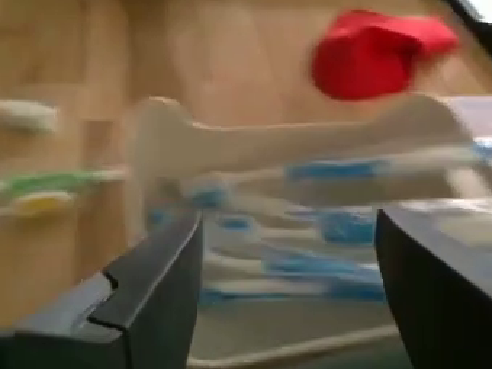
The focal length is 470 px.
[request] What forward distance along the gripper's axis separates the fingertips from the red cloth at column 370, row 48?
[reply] approx. 32.1 cm
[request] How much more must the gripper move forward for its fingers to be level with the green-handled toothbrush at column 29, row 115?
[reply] approx. 21.0 cm
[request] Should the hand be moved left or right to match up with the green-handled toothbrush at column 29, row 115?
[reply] left
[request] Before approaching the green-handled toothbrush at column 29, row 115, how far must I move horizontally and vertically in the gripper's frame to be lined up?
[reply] 16.5 cm to the left, then 3.9 cm down
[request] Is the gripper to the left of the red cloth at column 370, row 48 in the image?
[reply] yep
